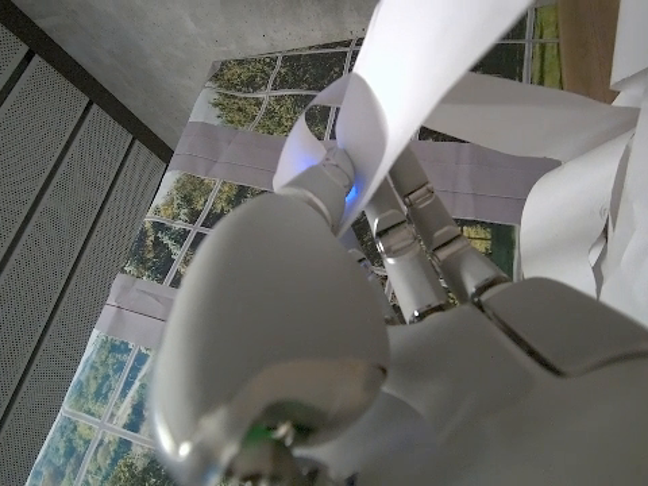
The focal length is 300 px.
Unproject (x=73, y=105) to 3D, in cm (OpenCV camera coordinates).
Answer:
(-93.1, -46.9, 119.9)

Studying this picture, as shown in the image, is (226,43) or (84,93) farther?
(84,93)

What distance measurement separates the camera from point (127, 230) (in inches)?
56.16

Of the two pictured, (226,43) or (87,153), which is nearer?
(226,43)

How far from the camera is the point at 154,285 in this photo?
574 mm

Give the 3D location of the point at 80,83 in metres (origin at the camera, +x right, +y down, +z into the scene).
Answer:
(-0.913, -0.553, 1.209)

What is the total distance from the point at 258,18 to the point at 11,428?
1466 mm

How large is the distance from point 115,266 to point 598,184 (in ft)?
5.319

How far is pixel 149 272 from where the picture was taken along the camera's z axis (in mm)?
587

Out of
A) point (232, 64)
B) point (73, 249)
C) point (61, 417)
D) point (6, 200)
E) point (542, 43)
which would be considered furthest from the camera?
point (73, 249)

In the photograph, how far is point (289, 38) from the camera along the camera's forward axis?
2.949ft

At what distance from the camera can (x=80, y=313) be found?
4.134ft

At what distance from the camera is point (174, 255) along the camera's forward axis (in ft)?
1.962

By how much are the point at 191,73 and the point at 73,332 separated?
102.1 centimetres

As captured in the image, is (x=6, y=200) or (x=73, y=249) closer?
(x=6, y=200)

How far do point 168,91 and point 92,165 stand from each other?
0.415 metres

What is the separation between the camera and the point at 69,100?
1.187 metres

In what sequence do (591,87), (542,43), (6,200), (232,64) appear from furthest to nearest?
(6,200) → (232,64) → (542,43) → (591,87)

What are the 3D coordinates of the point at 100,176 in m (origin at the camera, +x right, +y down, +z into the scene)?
(-0.915, -0.251, 1.309)

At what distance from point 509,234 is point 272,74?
26.93 inches

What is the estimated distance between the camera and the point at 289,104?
0.757 m

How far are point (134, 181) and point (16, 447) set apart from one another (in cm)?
98.8

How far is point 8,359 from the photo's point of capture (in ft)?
3.503
